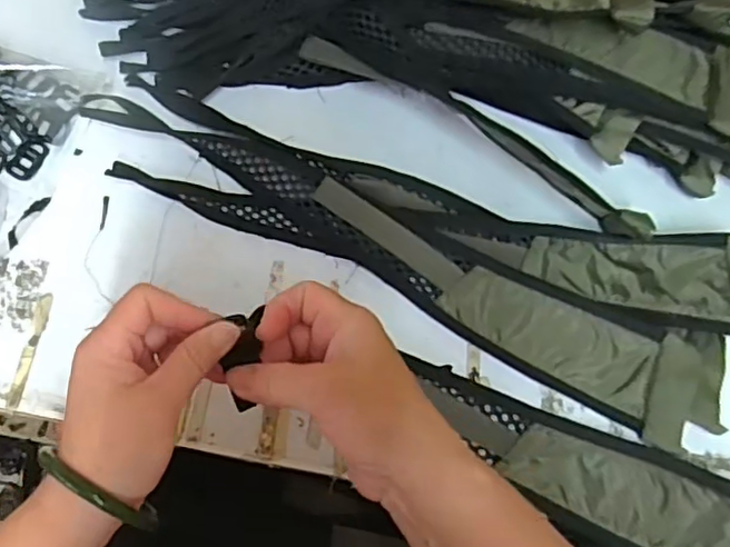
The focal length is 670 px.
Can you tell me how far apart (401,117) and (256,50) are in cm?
13.2

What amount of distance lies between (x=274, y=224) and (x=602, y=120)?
0.264m

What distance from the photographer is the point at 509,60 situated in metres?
0.547

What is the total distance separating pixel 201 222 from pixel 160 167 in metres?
0.057

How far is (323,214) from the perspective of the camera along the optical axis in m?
0.524

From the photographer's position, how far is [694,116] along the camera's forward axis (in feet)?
1.763

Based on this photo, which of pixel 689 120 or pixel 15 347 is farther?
pixel 689 120

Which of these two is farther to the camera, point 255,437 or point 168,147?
point 168,147

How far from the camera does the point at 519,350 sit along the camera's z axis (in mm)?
518

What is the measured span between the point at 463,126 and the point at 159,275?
279 mm

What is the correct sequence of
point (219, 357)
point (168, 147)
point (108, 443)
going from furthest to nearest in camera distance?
point (168, 147) → point (219, 357) → point (108, 443)

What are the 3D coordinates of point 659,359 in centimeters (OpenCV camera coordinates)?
(19.8, 5.8, 51.8)

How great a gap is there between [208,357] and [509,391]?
0.821 feet

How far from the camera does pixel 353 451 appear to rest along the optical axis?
328 mm

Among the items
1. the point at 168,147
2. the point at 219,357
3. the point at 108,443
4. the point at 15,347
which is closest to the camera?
the point at 108,443

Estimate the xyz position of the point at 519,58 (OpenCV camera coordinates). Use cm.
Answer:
(11.6, -16.9, 54.6)

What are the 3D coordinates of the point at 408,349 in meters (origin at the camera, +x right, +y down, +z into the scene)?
(0.028, 0.055, 0.506)

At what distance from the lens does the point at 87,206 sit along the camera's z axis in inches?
19.35

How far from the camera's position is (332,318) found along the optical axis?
1.182 ft

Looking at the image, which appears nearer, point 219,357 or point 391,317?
point 219,357

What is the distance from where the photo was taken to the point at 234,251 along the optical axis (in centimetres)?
50.9

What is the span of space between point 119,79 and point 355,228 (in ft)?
0.780

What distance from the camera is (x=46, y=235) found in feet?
1.571
